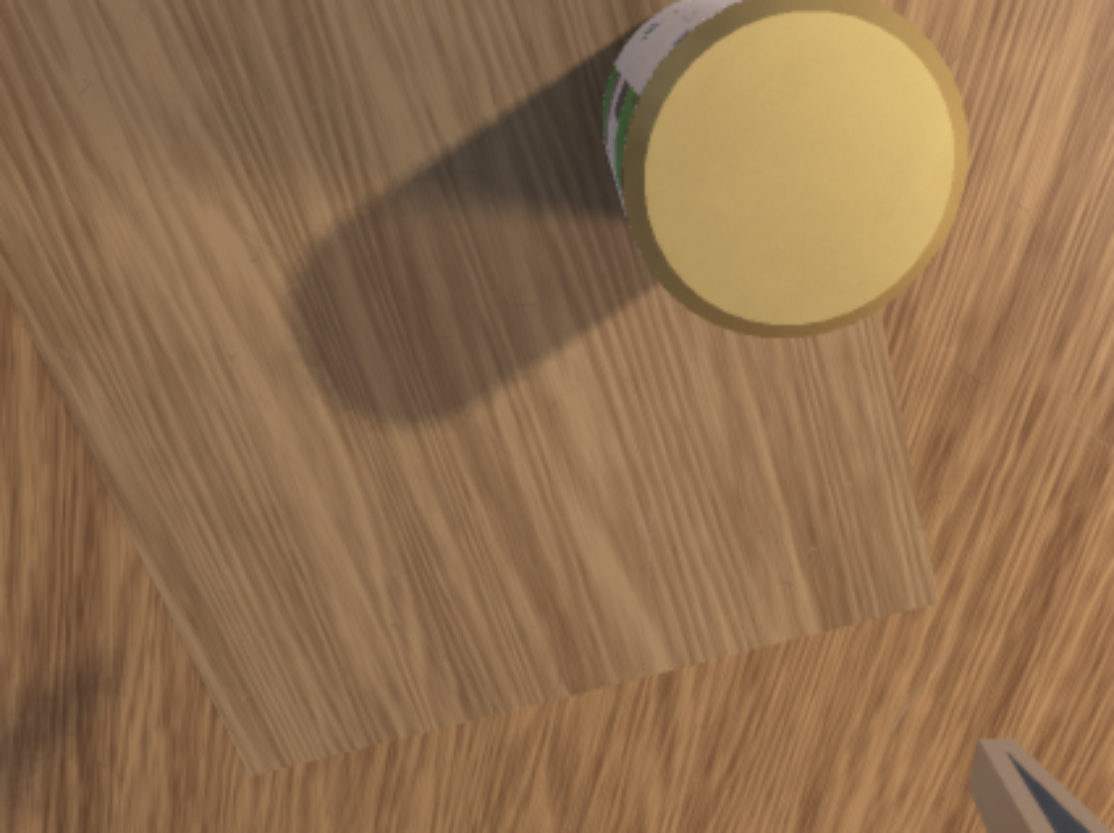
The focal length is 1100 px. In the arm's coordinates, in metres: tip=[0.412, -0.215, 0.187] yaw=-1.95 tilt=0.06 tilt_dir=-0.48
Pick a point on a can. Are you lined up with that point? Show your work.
Can: pixel (785, 155)
Where the gripper would land: (533, 267)
Error right in the image ≈ 0.051 m
Error up in the image ≈ 0.048 m
Image right, in the arm's axes = (cos(yaw), sin(yaw)) = (cos(-1.95), sin(-1.95)) = (-0.370, -0.929)
Image up, in the arm's axes = (-sin(yaw), cos(yaw)) = (0.929, -0.370)
Move = error right * image right + error up * image up = 0.051 * (-0.370, -0.929) + 0.048 * (0.929, -0.370) = (0.026, -0.065) m
Target = tip + move = (0.412, -0.215) + (0.026, -0.065) = (0.438, -0.280) m
Length of the move = sqrt(0.026^2 + (-0.065)^2) = 0.070 m
Lined up (within 0.02 m)? 0.070 >= 0.02, so no
